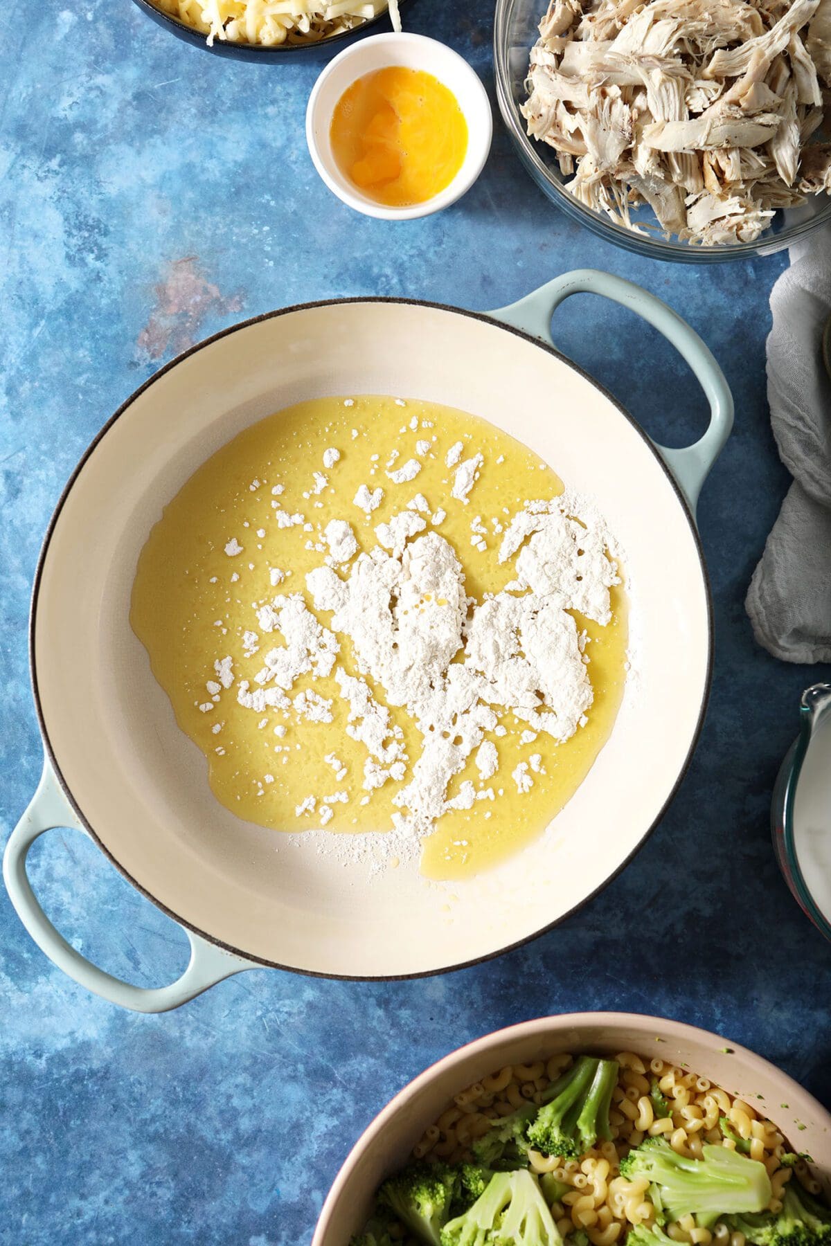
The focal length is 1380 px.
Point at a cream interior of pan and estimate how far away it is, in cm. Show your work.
Pixel: (170, 772)
Opposite edges: (179, 916), (548, 353)
Size in the image = √((548 − 179)² + (916 − 353)²) = 673 px
True size ≈ 30.6 cm
Distance from the camera = focal length × true size ÷ size in the image = 1380 × 30.6 ÷ 673 = 62.7 cm
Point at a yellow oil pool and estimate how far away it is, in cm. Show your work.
Pixel: (228, 594)
Opposite edges: (232, 441), (505, 856)
Size in the image = √((505 − 232)² + (856 − 441)²) = 497 px
True size ≈ 22.8 cm
Distance from the camera = focal length × true size ÷ size in the image = 1380 × 22.8 ÷ 497 = 63.3 cm
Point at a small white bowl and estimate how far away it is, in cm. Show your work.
Pixel: (415, 61)
Opposite edges: (305, 124), (489, 106)
Size in the image = √((489 − 305)² + (124 − 106)²) = 185 px
True size ≈ 8.0 cm
Distance from the camera = focal length × true size ÷ size in the image = 1380 × 8.0 ÷ 185 = 59.7 cm
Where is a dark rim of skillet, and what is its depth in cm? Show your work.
Pixel: (43, 560)
Opposite edges: (133, 884), (607, 390)
Size in the image = √((607 − 133)² + (884 − 390)²) = 685 px
True size ≈ 29.1 cm
Distance from the camera = focal length × true size ÷ size in the image = 1380 × 29.1 ÷ 685 = 58.6 cm
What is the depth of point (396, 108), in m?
0.608
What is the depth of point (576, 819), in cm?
64.0
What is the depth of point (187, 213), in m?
0.635
